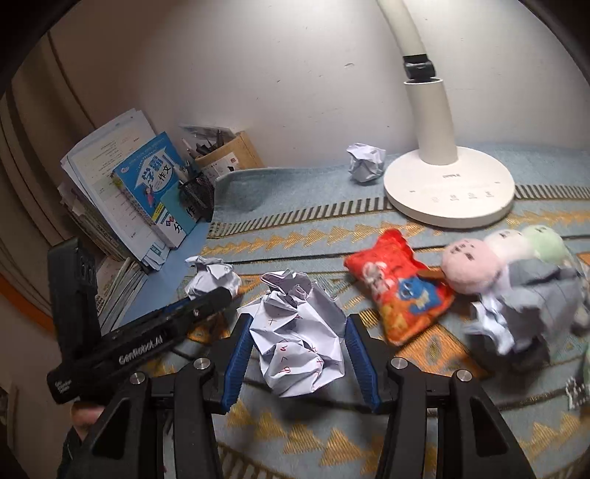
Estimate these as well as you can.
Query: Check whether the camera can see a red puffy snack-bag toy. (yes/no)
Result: yes
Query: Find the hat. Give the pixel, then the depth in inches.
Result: I can't see the hat here.
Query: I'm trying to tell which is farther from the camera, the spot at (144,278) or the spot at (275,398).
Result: Looking at the spot at (144,278) and the spot at (275,398), the one further back is the spot at (144,278).
